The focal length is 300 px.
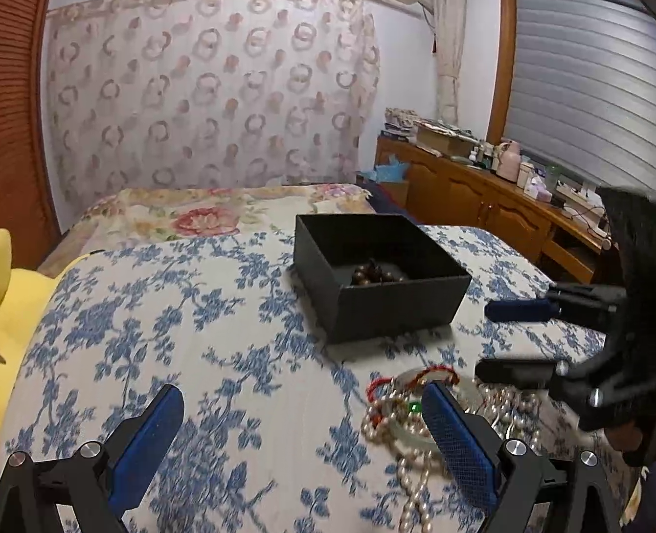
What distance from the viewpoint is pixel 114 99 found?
133.2cm

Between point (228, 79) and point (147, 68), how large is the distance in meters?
0.55

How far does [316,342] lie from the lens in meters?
0.23

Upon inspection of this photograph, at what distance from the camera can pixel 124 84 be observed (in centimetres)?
131.8

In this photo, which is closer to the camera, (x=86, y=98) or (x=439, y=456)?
(x=439, y=456)

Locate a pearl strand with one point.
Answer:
(414, 507)

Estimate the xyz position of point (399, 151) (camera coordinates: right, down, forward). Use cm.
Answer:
(52.4, -84.2, 203.8)

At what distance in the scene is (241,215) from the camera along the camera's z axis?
1.13 m

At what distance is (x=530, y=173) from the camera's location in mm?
1343

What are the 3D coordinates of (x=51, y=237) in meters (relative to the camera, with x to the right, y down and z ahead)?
(-1.063, -0.157, 0.797)

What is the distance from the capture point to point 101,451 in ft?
0.17

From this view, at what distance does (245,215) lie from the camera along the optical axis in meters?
1.12

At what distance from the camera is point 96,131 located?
137.8 cm

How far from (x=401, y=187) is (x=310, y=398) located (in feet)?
6.35

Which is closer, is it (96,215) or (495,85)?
(96,215)

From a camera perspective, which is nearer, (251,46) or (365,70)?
(251,46)

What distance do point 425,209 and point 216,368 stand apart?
1.88 meters
